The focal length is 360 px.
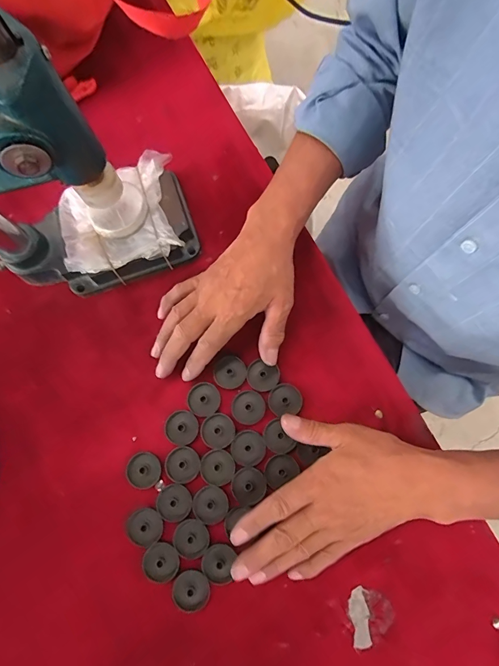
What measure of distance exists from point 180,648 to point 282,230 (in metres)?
0.39

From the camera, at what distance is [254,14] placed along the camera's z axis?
86.2 cm

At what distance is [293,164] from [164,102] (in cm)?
22.6

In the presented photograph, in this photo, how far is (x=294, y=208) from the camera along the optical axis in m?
0.34

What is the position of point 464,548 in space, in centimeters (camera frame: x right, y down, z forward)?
(19.6, 19.6, 31.9)

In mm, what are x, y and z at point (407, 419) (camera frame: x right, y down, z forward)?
(154, 84, 343)

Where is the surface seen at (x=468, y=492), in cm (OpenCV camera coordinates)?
(17.1, 12.4, 27.4)

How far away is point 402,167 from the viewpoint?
0.30 meters

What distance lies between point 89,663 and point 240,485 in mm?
198

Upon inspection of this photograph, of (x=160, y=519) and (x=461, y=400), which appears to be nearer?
(x=160, y=519)

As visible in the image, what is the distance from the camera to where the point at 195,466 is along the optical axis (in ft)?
1.13

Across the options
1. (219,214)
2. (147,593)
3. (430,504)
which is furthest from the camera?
(219,214)

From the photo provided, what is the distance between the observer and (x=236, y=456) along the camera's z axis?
1.129 ft

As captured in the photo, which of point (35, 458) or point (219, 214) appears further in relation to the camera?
point (219, 214)

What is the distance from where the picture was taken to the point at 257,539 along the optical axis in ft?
1.00

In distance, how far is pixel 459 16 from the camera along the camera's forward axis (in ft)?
0.70

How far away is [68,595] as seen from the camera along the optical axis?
0.32 m

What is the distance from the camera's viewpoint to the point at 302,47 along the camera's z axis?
4.328 ft

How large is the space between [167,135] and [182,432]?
35.5cm

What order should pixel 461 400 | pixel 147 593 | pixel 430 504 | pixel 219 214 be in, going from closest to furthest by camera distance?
pixel 430 504, pixel 147 593, pixel 219 214, pixel 461 400

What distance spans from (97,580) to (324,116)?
0.48 meters

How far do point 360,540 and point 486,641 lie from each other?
14.3 centimetres

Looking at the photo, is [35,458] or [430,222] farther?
[35,458]
